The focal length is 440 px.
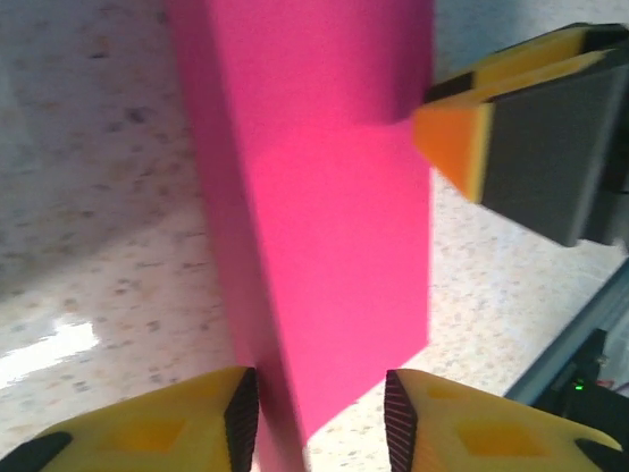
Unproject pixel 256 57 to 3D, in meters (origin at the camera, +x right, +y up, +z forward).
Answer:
(-0.017, 0.053, 0.129)

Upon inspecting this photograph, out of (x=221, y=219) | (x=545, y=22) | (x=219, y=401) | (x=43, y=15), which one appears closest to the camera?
(x=219, y=401)

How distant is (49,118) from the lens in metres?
0.101

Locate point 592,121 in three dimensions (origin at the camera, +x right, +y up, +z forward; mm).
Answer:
(80, 33, 125)

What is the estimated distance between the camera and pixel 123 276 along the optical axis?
122 mm

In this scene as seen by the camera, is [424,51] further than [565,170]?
Yes

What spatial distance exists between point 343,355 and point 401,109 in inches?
4.23

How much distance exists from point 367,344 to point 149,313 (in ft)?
0.350

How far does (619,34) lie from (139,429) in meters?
0.194

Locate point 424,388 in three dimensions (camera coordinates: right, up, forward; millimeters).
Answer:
(19, -27, 78)

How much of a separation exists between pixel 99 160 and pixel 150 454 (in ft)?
0.256

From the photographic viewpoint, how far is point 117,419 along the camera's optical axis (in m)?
0.068

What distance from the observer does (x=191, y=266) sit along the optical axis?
0.445 feet

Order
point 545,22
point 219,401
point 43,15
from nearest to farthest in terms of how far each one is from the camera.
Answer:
point 219,401
point 43,15
point 545,22

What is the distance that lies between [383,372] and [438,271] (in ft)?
0.196

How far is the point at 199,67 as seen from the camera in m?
0.115

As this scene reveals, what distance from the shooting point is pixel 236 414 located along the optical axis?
3.07 inches

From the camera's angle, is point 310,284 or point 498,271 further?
point 498,271

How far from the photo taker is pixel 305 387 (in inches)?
7.22

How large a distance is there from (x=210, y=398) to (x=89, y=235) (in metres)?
0.063

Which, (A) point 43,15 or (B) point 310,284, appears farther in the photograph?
(B) point 310,284

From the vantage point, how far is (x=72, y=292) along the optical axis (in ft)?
0.375

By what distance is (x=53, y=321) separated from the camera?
113mm
